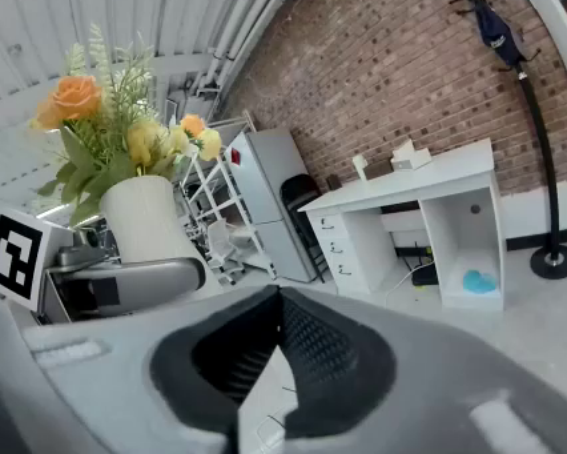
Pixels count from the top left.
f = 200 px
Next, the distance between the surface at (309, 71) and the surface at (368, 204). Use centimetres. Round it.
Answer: 134 cm
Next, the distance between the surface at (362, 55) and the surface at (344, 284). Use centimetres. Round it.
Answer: 175 cm
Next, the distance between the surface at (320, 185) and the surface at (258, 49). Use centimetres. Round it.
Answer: 171 cm
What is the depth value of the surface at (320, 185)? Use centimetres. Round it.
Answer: 205 cm
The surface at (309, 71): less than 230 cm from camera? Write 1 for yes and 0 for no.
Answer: 1
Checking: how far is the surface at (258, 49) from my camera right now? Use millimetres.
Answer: 1713 mm
